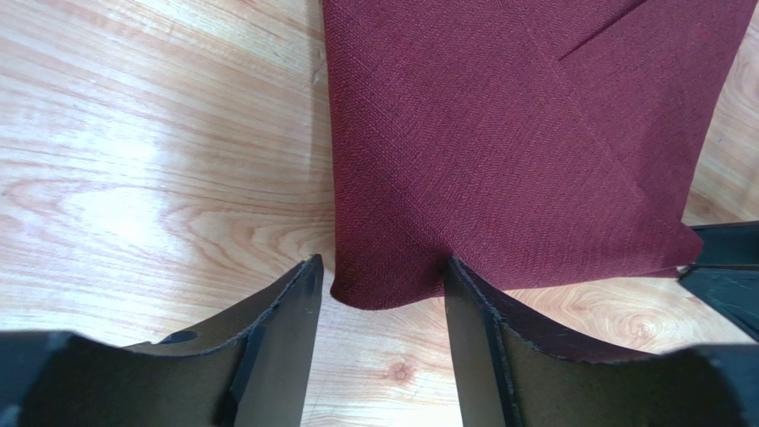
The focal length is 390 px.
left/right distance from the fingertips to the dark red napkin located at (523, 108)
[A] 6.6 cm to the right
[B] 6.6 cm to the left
[A] 6.6 cm to the right
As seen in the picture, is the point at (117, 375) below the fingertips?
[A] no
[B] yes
[B] yes
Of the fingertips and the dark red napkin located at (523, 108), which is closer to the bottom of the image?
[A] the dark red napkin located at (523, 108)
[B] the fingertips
[B] the fingertips
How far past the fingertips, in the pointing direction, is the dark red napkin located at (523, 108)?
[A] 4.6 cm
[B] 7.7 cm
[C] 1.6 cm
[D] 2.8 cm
[B] 7.7 cm
